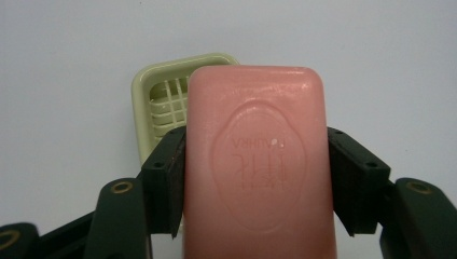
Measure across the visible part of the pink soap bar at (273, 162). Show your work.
Physical span ≈ 5.0 cm
Opposite edges: (187, 162), (329, 162)
Span in the image = 329 − 187 = 142 px
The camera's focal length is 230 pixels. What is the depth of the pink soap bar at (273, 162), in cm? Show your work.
Distance from the camera = focal length × physical span / span in the image = 230 × 5.0 / 142 = 8.1 cm
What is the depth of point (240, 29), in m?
0.24
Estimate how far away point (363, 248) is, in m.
0.17
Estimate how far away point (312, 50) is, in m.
0.23
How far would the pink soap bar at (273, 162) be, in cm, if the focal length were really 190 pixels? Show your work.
Distance from the camera = focal length × physical span / span in the image = 190 × 5.0 / 142 = 6.7 cm
